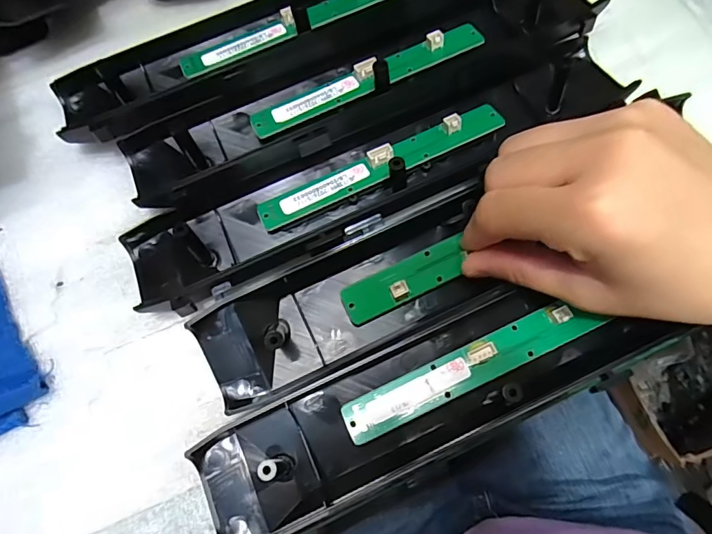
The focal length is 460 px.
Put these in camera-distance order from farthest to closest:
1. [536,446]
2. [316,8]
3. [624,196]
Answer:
1. [536,446]
2. [316,8]
3. [624,196]

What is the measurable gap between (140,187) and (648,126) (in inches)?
9.16

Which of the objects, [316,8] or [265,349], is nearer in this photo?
[265,349]

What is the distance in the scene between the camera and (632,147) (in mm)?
150

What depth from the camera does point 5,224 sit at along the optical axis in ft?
0.807

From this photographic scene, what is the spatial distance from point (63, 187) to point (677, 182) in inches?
11.16

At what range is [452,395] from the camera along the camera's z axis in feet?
0.704

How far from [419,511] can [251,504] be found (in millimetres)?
221

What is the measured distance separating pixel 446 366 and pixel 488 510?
0.786 ft

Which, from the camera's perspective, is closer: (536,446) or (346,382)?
(346,382)

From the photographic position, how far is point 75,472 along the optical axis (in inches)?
8.50

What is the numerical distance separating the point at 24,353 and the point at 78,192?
0.285 feet

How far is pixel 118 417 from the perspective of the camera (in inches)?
8.65

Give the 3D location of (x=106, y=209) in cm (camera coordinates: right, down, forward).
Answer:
(-13.4, -3.1, 25.0)

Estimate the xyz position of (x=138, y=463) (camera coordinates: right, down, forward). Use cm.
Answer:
(-10.0, 9.1, 21.6)

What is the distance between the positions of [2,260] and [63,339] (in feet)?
0.180

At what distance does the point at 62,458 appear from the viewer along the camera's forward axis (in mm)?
217

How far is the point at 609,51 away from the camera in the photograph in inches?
10.59

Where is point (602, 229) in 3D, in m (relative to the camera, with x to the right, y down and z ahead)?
(0.080, -0.012, 0.148)

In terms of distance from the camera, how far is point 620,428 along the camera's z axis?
41.0cm

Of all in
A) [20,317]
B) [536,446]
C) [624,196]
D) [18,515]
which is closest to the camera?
[624,196]

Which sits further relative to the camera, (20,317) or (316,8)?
(316,8)

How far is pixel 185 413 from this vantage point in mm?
221
